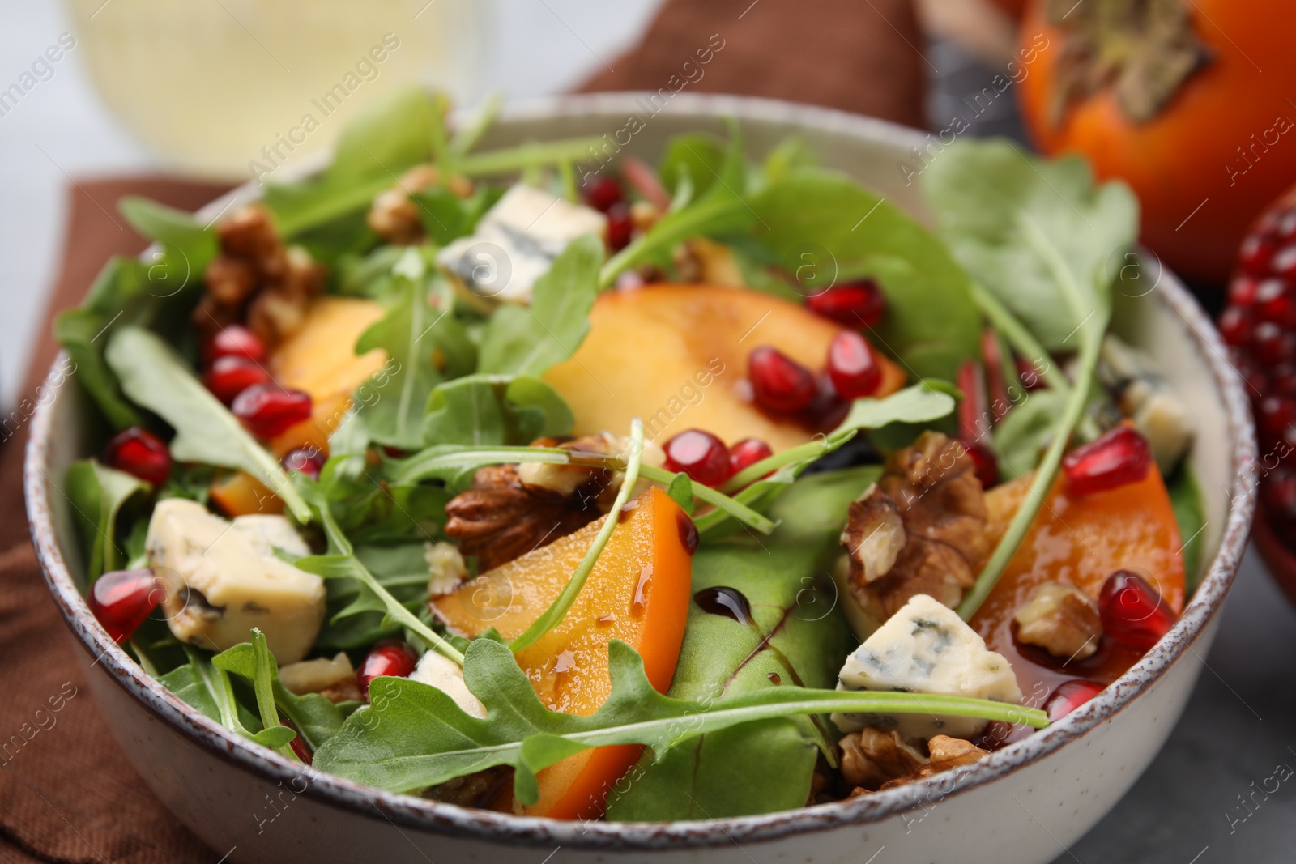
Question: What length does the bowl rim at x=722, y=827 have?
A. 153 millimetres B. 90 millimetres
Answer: A

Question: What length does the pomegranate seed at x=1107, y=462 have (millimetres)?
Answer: 13 millimetres.

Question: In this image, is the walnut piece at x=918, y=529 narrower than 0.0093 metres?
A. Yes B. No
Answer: B

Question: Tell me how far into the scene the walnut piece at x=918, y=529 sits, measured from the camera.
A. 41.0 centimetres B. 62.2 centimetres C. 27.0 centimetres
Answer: C

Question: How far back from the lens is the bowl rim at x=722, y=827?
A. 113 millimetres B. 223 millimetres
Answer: B

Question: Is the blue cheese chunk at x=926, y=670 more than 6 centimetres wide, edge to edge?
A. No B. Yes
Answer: A

